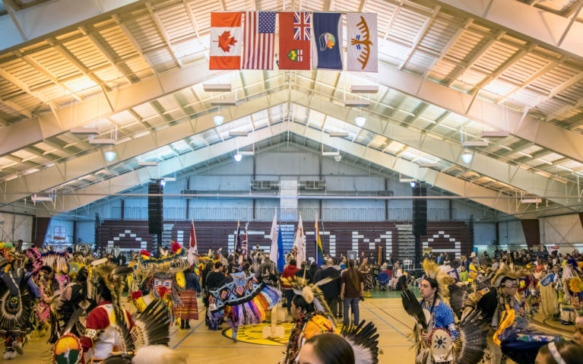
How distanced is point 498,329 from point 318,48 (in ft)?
20.1

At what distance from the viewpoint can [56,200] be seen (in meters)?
24.0

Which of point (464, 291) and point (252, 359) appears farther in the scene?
point (252, 359)

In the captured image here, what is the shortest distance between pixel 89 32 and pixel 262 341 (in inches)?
278

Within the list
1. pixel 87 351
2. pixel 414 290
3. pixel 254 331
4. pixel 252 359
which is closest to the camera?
pixel 87 351

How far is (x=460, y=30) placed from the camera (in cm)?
1098

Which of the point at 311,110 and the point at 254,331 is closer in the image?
the point at 254,331

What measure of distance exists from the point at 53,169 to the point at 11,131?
5.76 m

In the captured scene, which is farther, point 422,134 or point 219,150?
point 219,150

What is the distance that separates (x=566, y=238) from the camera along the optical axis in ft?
73.6

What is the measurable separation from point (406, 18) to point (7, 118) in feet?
33.9

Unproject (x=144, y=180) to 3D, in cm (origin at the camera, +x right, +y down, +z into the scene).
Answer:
(-718, -7, 2519)

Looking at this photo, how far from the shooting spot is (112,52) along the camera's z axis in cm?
1188

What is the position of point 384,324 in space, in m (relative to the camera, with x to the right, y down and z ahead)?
(1.98, 3.03, 10.90)

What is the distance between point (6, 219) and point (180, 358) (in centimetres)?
2264

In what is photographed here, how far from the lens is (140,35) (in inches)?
460

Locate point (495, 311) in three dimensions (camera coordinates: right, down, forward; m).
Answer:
(2.05, 1.30, 5.16)

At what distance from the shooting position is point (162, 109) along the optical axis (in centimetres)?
1747

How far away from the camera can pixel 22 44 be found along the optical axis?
9039mm

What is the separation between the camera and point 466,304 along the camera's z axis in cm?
553

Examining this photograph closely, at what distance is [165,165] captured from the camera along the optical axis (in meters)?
25.3

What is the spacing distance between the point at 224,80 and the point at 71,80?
4959 mm

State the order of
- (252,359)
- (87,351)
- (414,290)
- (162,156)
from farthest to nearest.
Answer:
1. (162,156)
2. (414,290)
3. (252,359)
4. (87,351)
